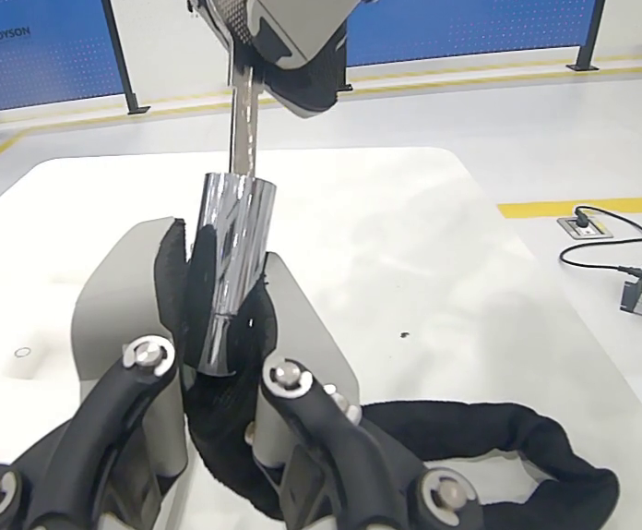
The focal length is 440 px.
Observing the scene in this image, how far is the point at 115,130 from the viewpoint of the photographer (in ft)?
8.693

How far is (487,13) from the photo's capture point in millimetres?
2791

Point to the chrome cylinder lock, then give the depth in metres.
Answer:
(230, 257), 0.111 metres

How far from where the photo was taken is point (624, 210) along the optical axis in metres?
1.647

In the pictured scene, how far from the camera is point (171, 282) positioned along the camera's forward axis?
0.355 feet

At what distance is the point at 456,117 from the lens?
2.457 meters

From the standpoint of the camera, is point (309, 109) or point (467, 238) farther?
point (467, 238)

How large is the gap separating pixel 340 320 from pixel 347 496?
278 mm

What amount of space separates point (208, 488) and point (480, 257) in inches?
12.04

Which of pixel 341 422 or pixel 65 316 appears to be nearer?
pixel 341 422

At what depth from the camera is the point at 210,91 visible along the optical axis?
2908 mm

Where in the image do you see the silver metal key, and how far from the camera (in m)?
(244, 117), 0.117 m

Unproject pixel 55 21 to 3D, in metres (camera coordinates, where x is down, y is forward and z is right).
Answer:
(-1.575, 2.502, -1.666)

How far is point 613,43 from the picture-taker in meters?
3.019

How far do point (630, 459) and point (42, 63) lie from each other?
344.8cm

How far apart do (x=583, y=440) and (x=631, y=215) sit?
1606 mm

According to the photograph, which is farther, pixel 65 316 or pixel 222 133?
pixel 222 133

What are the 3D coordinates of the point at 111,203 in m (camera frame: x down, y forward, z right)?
(-0.074, 0.494, -0.249)

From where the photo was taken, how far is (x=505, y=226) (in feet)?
1.533
